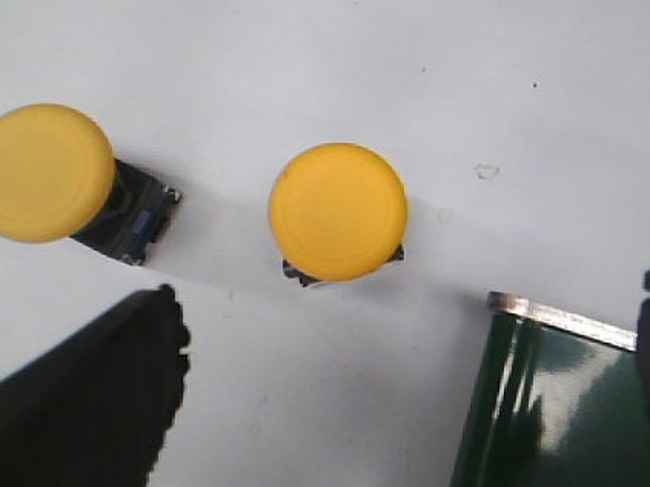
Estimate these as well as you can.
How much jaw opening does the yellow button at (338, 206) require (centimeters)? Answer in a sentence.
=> I'd say 3.7 cm.
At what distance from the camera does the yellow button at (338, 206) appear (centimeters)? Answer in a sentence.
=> The yellow button at (338, 206) sits about 20.6 cm away.
